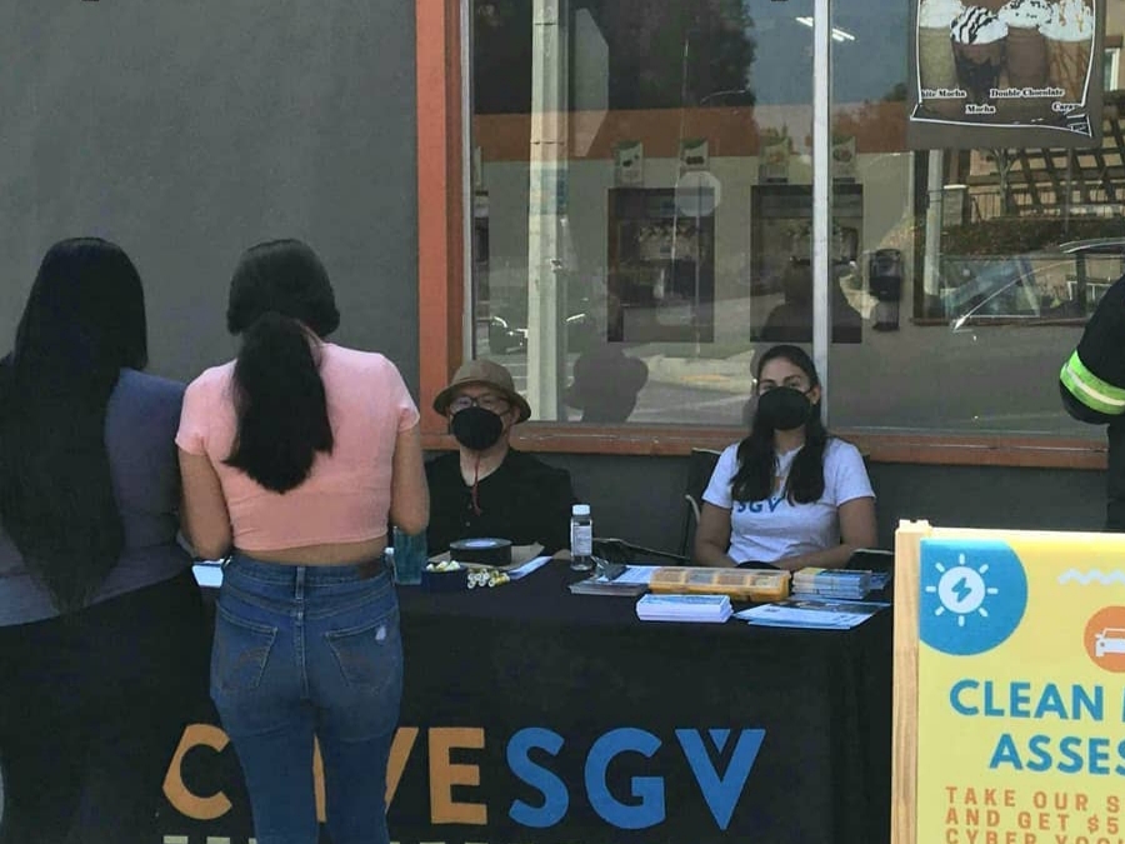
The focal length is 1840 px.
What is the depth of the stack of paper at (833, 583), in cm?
460.2
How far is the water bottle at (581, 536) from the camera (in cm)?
505.1
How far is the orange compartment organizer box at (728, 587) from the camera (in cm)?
454.7
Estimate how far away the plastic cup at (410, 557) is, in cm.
464.8
